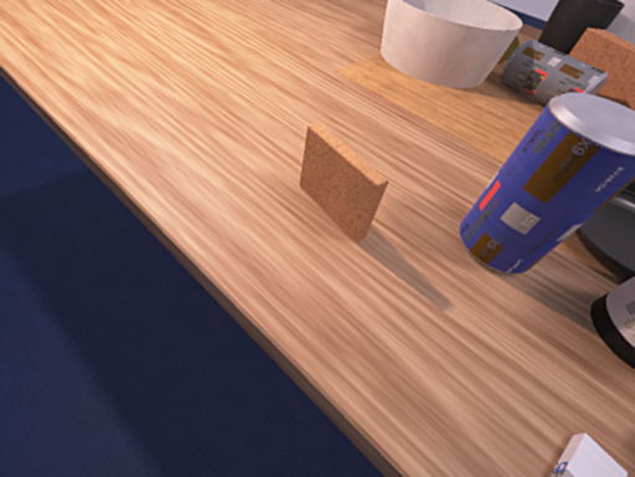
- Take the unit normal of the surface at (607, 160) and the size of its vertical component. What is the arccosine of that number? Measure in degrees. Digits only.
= 90
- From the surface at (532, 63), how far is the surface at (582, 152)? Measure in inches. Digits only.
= 15.4
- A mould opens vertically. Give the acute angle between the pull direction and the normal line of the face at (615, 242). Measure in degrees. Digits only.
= 0
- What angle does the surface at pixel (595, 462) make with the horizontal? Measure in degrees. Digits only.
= 0
